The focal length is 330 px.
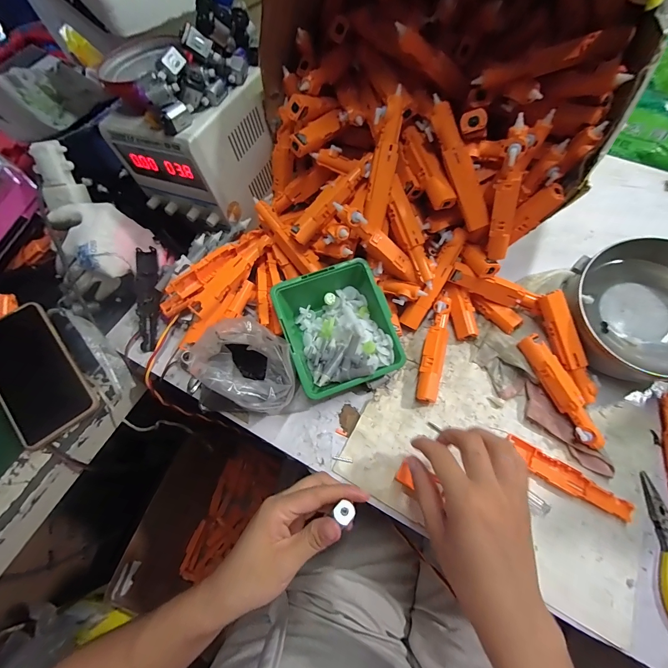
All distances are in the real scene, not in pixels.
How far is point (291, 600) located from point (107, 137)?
551 millimetres

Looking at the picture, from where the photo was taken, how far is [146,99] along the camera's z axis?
0.941 feet

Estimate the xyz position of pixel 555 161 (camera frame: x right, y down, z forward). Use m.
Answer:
(0.195, -0.152, 0.284)

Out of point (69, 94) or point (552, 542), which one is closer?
point (552, 542)

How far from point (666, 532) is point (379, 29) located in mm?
560

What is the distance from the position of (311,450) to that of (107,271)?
294mm

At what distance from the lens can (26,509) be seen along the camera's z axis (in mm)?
353

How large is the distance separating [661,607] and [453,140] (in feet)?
1.465

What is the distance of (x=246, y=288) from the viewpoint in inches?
15.05

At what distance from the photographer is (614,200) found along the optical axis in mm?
457

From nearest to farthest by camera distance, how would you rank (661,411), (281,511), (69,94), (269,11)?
1. (281,511)
2. (269,11)
3. (661,411)
4. (69,94)

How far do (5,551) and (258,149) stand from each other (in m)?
0.510

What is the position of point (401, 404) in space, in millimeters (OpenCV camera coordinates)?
(74, 77, 359)

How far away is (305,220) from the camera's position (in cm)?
34.8

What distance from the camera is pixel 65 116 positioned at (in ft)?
1.448

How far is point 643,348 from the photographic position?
332 millimetres

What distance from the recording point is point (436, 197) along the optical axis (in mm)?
323

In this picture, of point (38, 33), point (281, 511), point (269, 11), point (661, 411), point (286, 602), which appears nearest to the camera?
point (281, 511)

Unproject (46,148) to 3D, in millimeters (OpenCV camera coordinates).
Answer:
(-319, -206, 366)

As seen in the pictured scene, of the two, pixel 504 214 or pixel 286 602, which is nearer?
pixel 504 214

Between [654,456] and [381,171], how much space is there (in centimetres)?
39.4

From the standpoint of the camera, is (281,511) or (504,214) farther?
(504,214)

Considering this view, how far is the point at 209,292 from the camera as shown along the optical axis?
0.362 metres
